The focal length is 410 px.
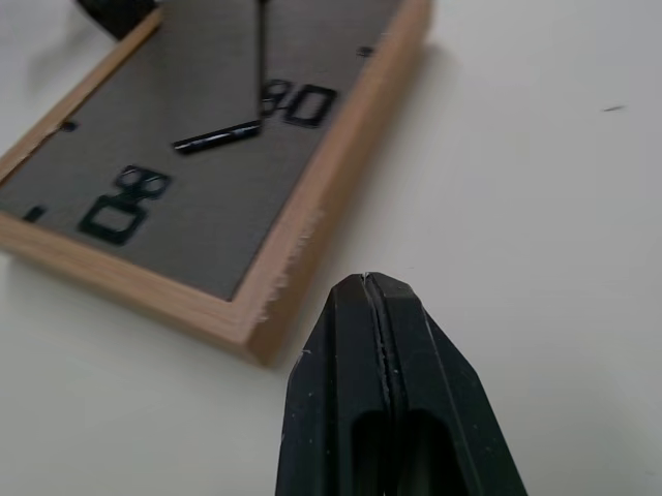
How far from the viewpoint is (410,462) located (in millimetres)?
61

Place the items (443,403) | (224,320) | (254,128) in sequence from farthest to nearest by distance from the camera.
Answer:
(254,128) → (224,320) → (443,403)

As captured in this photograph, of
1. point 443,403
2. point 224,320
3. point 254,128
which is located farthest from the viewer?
point 254,128

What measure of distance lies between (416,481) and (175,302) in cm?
7.9

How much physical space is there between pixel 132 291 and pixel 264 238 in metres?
0.041

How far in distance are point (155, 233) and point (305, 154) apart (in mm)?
55

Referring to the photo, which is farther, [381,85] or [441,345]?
[381,85]

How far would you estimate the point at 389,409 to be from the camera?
5.8cm

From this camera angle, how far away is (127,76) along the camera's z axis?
0.172 metres

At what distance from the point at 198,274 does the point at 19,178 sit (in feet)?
0.284

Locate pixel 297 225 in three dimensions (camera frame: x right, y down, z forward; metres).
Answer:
(-0.008, -0.006, 0.121)

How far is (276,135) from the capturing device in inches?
5.66

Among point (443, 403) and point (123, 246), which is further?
point (123, 246)

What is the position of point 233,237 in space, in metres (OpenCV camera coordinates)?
(-0.028, -0.003, 0.124)

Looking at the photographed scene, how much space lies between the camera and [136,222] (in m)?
0.132

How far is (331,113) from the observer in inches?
5.76

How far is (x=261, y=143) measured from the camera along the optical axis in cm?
14.3

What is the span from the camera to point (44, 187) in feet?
0.473

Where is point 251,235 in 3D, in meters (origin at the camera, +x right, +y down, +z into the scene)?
(-0.022, -0.004, 0.123)

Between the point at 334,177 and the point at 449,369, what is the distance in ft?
0.266

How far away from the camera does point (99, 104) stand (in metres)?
0.165

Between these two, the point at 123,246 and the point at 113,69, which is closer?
the point at 123,246

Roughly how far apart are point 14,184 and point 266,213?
0.318ft
